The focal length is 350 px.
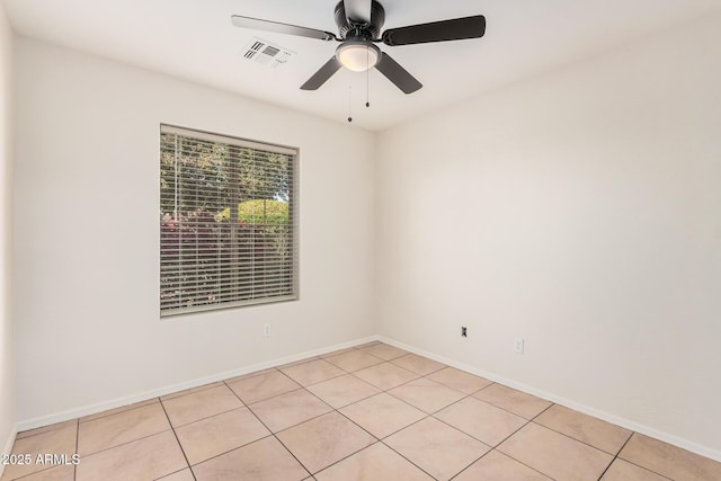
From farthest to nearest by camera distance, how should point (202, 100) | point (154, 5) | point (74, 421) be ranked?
1. point (202, 100)
2. point (74, 421)
3. point (154, 5)

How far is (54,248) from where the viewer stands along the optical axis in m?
2.41

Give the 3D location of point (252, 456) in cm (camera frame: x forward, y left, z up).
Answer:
(206, 63, -126)

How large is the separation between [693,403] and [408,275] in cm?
243

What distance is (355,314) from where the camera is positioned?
418cm

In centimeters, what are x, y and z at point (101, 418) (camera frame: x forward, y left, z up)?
(247, 181, -125)

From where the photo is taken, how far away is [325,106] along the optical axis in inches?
138

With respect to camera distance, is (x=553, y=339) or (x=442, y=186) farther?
(x=442, y=186)

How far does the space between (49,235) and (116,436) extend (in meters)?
1.40

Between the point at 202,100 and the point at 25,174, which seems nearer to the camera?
the point at 25,174

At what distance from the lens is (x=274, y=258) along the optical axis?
142 inches

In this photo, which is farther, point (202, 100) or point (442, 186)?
point (442, 186)

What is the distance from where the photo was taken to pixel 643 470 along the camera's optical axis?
1957 millimetres

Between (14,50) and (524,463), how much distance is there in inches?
159

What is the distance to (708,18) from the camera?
2086 millimetres

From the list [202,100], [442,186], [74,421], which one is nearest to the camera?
[74,421]

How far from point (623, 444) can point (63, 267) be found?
3855 millimetres

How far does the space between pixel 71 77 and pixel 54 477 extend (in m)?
2.51

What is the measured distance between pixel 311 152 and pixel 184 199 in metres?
1.37

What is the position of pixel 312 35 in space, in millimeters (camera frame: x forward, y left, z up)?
(1888, 256, 1097)

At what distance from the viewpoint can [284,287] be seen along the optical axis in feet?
12.1

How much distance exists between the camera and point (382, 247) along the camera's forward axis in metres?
4.28

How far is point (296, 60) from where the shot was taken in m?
2.60
